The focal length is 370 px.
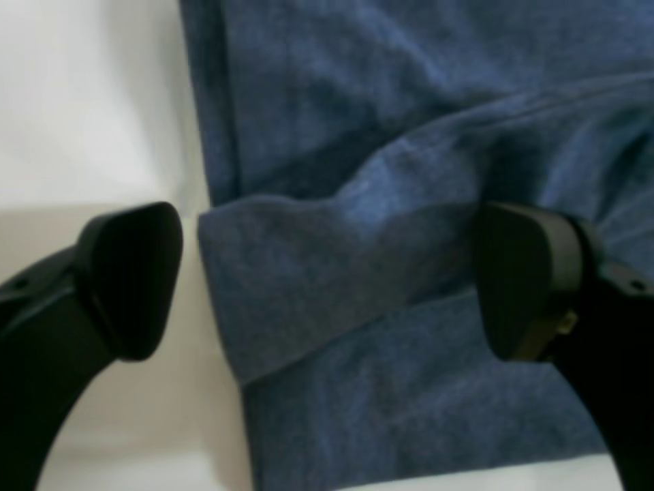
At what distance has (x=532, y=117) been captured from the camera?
0.330 feet

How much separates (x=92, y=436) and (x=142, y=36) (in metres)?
0.140

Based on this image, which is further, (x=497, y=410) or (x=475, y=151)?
(x=497, y=410)

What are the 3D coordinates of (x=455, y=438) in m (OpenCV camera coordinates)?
(0.050, 0.075, 0.140)

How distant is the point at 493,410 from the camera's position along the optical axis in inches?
5.52

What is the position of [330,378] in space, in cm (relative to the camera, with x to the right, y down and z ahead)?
(0.1, 4.9, 13.5)

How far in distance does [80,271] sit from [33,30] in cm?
10.3

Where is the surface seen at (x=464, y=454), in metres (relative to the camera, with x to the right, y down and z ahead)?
(0.054, 0.081, 0.141)

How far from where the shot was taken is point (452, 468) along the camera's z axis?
0.465 ft

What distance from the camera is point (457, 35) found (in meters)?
0.105

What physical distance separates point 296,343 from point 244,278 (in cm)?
2.5

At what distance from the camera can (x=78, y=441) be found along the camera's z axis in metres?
0.135

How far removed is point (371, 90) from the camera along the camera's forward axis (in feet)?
0.340

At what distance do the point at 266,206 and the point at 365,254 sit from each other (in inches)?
1.18

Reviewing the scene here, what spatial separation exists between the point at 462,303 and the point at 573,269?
0.171 feet

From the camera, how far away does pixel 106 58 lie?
0.123 meters

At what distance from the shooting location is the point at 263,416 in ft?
0.442

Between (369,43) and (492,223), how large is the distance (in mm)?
59

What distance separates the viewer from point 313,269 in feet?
0.338
